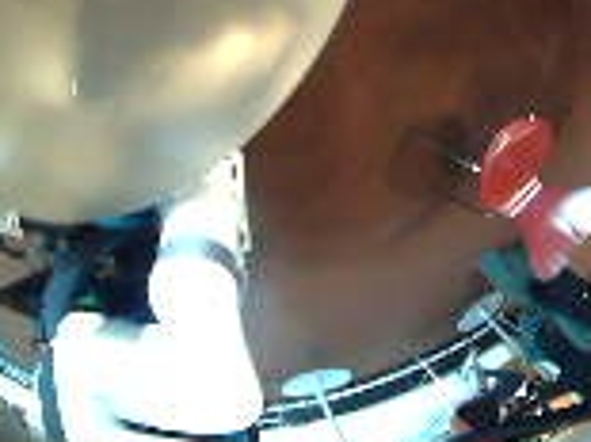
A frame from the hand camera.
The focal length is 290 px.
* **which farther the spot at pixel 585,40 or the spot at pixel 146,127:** The spot at pixel 585,40.
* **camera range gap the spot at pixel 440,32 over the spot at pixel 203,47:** 27.5 inches.
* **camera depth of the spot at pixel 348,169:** 52.3 inches.
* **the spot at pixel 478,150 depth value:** 56.1 inches.
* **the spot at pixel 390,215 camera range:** 61.6 inches.
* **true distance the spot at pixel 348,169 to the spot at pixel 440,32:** 30.7 inches.
